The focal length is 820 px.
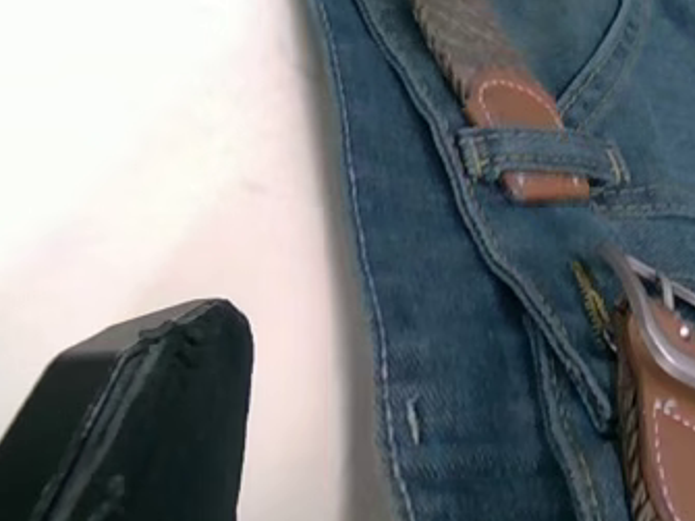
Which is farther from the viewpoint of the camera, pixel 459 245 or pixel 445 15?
pixel 445 15

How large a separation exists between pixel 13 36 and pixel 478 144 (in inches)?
4.46

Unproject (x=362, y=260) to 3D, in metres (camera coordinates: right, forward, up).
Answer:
(0.003, 0.179, 0.000)

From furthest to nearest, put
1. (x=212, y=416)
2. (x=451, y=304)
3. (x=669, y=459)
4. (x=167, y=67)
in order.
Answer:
(x=167, y=67), (x=451, y=304), (x=669, y=459), (x=212, y=416)

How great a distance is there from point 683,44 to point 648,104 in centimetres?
4.8

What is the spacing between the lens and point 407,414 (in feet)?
0.510

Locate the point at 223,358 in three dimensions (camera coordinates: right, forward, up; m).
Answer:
(-0.013, 0.092, -0.011)

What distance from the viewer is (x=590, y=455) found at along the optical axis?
14.5 cm

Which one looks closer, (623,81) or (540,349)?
(540,349)

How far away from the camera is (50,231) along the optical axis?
0.176 m

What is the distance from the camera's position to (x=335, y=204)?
0.200 meters

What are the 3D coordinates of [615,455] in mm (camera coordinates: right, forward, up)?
(49, 146, -36)

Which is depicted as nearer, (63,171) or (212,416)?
(212,416)

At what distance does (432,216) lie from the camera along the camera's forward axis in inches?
7.54

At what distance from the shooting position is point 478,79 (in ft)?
0.710

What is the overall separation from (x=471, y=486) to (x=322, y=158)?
9.5 centimetres

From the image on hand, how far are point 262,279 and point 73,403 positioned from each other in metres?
0.111

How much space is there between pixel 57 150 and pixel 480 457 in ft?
0.372

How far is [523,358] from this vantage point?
168 millimetres

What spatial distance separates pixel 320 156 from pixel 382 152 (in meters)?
0.016

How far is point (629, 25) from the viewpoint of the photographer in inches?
10.70

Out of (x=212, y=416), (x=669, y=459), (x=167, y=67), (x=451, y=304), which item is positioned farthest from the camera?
(x=167, y=67)

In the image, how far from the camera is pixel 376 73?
0.720ft
